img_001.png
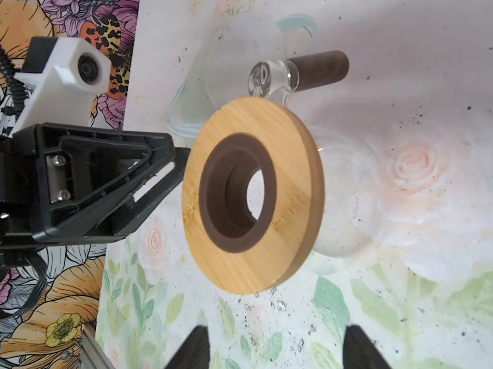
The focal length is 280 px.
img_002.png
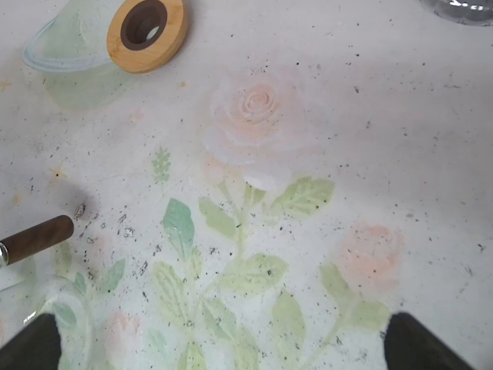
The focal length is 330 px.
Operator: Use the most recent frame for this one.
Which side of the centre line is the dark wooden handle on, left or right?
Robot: left
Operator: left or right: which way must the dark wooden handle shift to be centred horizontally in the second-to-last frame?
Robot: left
